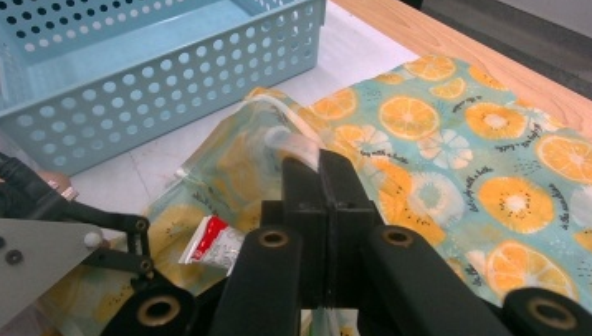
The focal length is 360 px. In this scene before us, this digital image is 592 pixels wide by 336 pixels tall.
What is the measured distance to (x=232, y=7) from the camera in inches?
17.94

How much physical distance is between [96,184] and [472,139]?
0.310 m

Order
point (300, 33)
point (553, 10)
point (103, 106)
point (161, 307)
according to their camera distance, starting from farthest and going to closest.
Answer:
point (553, 10), point (300, 33), point (103, 106), point (161, 307)

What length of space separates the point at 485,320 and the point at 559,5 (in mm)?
1780

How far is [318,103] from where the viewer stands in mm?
329

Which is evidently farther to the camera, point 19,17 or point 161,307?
point 19,17

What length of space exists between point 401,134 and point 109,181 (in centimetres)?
24.6

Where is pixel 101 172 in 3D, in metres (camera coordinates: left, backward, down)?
(0.164, -0.295, 0.004)

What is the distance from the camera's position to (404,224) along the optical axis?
25.4 centimetres

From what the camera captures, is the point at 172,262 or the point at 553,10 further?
the point at 553,10

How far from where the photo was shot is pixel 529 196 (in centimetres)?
26.5

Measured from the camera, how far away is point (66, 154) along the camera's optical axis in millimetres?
274

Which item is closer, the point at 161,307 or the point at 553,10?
the point at 161,307

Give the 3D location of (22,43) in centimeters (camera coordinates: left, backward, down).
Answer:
(29.8, -37.3, -13.5)

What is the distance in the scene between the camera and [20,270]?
13.6cm

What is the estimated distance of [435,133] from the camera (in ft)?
1.006

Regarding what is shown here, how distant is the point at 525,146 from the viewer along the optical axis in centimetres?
28.7

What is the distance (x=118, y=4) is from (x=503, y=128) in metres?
0.425

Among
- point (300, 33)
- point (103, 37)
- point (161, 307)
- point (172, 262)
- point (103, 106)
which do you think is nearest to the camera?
point (161, 307)

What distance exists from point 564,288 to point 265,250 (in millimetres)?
238

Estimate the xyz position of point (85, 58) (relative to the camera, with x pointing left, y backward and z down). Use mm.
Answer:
(240, -394, -124)

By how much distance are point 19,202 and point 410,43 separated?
1.349ft

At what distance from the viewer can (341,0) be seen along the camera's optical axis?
498mm
